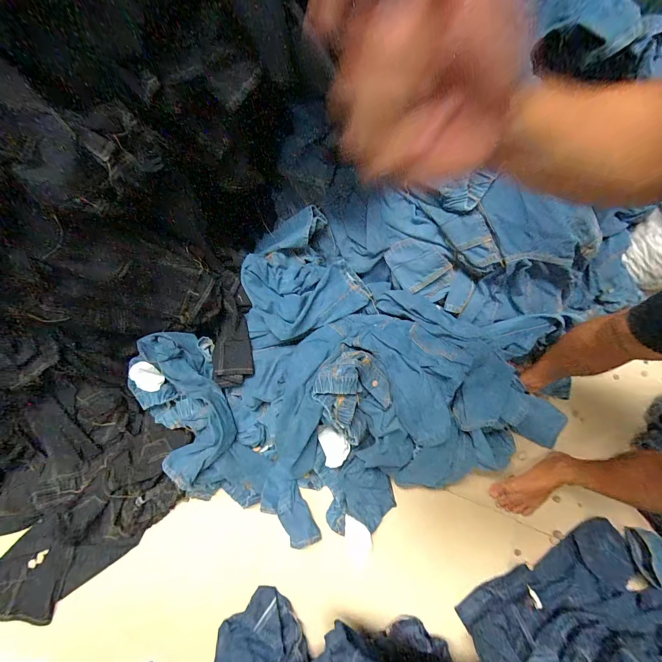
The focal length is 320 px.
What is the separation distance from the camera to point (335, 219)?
77.7 centimetres

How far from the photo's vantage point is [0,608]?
0.78 metres

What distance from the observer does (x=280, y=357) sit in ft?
2.45

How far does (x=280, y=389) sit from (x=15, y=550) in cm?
83.0

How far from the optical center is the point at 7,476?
843 mm

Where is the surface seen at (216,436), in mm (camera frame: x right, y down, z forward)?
(-280, 259, 777)

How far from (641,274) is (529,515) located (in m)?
0.85

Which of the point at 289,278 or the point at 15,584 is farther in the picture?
the point at 15,584

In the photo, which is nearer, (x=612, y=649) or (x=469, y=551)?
(x=612, y=649)

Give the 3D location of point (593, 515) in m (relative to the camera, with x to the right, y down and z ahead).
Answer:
(0.714, 0.502, 0.863)

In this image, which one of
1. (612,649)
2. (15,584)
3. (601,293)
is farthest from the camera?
(601,293)

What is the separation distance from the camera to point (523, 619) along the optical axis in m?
0.72

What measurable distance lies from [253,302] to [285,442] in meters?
0.33

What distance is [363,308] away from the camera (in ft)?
2.54

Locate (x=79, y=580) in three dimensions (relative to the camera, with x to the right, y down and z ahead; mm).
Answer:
(-642, 637, 811)

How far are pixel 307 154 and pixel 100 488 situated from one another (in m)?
0.98

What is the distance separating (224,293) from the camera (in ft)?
2.67

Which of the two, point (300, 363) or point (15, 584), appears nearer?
point (300, 363)

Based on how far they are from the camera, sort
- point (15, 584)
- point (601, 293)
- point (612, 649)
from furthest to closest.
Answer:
1. point (601, 293)
2. point (15, 584)
3. point (612, 649)

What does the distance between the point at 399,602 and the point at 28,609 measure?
3.029 feet

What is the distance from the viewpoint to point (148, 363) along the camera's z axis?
0.81 metres

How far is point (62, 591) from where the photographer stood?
0.80 metres

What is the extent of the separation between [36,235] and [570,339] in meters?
1.12
